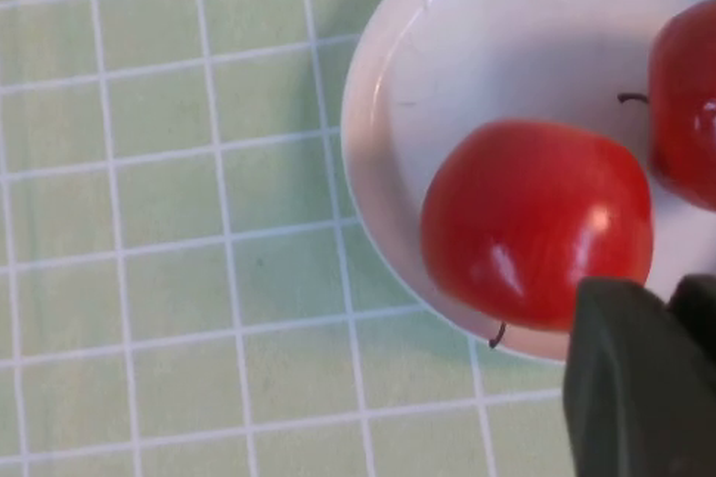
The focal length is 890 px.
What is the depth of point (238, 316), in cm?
38.5
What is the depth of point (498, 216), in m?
0.31
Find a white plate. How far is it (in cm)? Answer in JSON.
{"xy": [530, 16], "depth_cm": 38.6}
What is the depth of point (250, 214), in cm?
39.1
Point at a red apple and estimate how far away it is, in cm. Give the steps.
Position in the image: (538, 206)
Endpoints: (423, 215), (651, 234)
Apparent span = √((651 − 423)² + (234 − 215)²) = 229 px
Real span ≈ 7.8 cm
Distance from the camera = focal length × real span ÷ apparent span = 890 × 7.8 ÷ 229 = 30.3 cm
